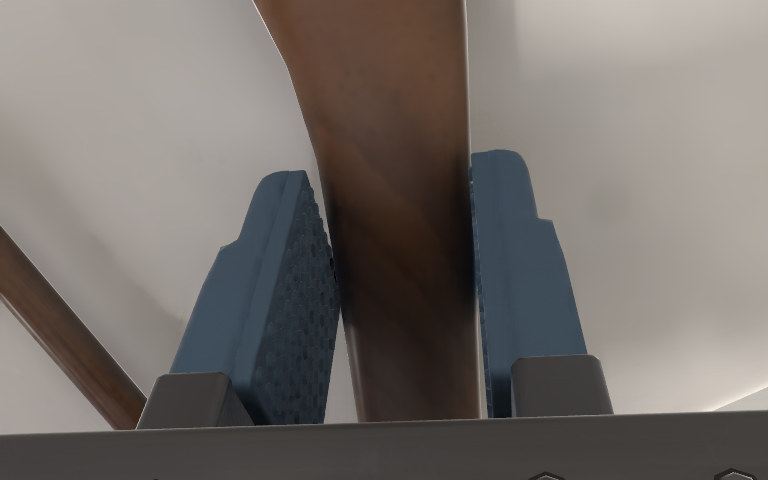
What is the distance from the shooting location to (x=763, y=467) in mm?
57

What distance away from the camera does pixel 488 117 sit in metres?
0.14

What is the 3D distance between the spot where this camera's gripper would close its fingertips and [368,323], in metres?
0.02

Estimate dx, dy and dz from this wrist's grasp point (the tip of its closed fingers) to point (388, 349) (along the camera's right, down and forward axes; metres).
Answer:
(-0.002, 0.028, 0.003)

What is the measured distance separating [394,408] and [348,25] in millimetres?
86

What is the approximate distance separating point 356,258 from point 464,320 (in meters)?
0.03

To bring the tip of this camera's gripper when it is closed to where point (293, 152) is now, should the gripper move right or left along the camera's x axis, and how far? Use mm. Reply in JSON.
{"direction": "left", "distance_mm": 27}

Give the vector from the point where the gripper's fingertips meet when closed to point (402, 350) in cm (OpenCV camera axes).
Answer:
(0.1, 2.8, 0.3)

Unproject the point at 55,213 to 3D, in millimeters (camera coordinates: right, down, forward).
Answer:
(-93, -8, 166)

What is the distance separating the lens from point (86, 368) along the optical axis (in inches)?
5.89

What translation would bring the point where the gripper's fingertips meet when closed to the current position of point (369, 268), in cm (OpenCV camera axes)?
(-0.7, 0.9, -0.2)

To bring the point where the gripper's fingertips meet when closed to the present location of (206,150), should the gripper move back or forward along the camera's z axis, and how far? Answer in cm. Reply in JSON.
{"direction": "forward", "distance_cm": 2.4}

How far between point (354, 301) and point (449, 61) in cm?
5.6

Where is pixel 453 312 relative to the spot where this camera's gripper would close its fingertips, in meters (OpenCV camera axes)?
(0.012, 0.019, -0.001)

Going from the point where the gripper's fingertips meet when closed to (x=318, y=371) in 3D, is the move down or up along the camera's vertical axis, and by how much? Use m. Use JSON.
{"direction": "down", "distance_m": 0.029}

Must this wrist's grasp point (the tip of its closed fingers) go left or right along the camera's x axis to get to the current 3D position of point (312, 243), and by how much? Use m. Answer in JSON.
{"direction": "left", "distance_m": 0.018}

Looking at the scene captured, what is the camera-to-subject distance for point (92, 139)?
0.16 meters

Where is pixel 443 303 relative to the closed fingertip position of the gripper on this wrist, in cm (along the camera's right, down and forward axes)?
(1.0, 1.7, -0.1)

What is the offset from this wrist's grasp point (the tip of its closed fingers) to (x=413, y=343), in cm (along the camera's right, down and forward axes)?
(0.3, 2.6, 0.2)

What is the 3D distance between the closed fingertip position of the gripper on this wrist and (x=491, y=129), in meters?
0.04
